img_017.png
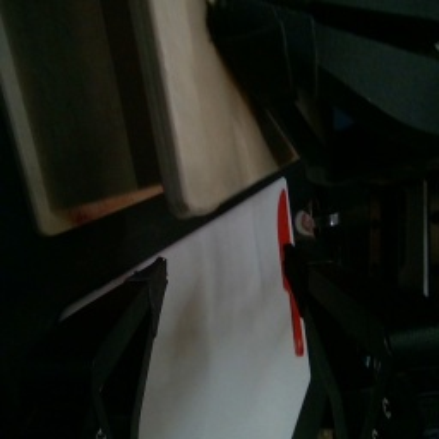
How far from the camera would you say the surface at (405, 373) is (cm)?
7.1 cm
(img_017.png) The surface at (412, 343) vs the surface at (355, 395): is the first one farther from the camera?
no
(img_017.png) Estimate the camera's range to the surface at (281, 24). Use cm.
9.0 cm
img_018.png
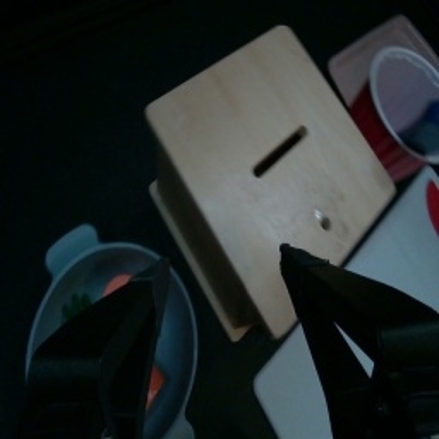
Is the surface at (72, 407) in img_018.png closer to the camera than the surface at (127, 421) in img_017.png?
yes
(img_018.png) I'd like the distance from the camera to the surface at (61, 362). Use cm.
7.0 cm
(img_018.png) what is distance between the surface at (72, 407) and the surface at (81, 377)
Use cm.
0.6 cm
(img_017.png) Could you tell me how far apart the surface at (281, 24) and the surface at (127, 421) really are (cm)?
11.8 cm
